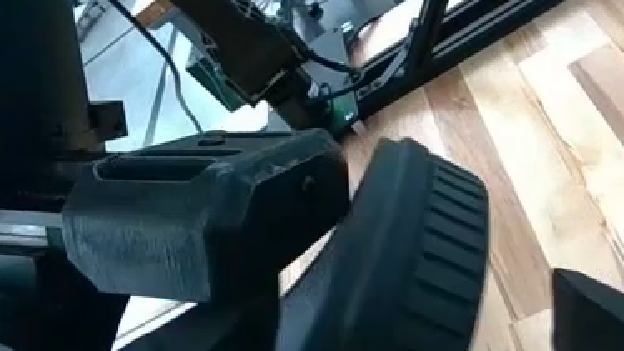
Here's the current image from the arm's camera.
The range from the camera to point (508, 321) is 371 millimetres.
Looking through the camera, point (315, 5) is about 2835 millimetres away.
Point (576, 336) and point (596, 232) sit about 324 millimetres from each other.
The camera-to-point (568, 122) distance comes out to 444 millimetres.
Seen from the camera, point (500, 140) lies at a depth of 482 millimetres.
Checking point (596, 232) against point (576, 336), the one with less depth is point (576, 336).
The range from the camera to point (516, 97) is 500 millimetres.
